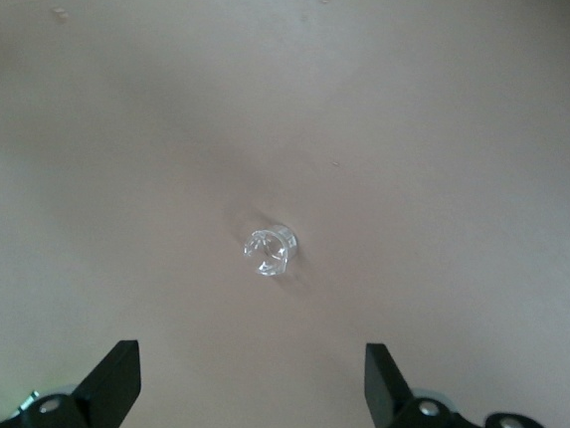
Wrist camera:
Query: How far into the scene is pixel (282, 114), counting from the camera?
a) 8.8 inches
b) 17.5 inches
c) 35.0 inches
d) 70.1 inches
Result: b
Query: distance from camera to pixel (374, 88)?
a) 16.4 inches
b) 10.7 inches
Result: a
Query: Between pixel (422, 123) and pixel (166, 9), how far is it?
a) 6.3 inches
b) 13.2 inches
c) 3.0 inches
Result: b
Query: the depth at pixel (383, 267)?
a) 17.1 inches
b) 9.5 inches
c) 5.3 inches
d) 30.8 inches
Result: a
Query: Camera distance of pixel (509, 392)?
a) 16.3 inches
b) 10.1 inches
c) 6.3 inches
Result: a
